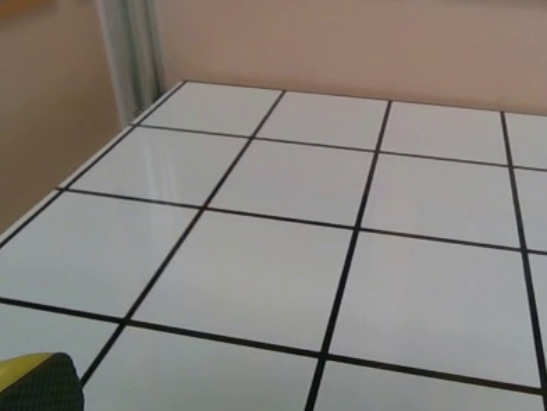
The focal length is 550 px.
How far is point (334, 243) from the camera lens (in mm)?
327

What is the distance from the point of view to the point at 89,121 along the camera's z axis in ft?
1.588

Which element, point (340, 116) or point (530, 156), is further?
point (340, 116)

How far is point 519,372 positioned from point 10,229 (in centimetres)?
30.0

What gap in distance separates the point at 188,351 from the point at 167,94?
0.312 meters

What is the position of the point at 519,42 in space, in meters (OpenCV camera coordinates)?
(0.206, -0.136, 0.435)

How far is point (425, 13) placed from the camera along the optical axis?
445 millimetres

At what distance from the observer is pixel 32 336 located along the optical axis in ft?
0.919

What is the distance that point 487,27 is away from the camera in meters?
0.436

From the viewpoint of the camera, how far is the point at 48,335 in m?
0.280

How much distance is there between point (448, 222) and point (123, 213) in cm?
20.7

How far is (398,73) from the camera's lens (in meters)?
0.482

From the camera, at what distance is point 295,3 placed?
1.555ft

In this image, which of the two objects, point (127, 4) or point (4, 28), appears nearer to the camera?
point (4, 28)

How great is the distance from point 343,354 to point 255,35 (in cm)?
33.6

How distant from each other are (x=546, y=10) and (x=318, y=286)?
0.995 ft

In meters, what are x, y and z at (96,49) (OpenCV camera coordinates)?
(-0.149, -0.132, 0.479)

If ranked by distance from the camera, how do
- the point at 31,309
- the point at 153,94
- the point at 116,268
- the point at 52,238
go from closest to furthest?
the point at 31,309, the point at 116,268, the point at 52,238, the point at 153,94

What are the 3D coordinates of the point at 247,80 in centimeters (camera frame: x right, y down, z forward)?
(-2.5, -12.1, 53.2)

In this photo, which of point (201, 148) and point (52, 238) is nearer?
point (52, 238)

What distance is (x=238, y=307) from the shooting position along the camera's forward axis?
0.288m

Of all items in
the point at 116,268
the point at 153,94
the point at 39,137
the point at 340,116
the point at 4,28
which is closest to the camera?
the point at 116,268

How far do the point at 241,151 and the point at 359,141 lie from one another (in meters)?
0.092
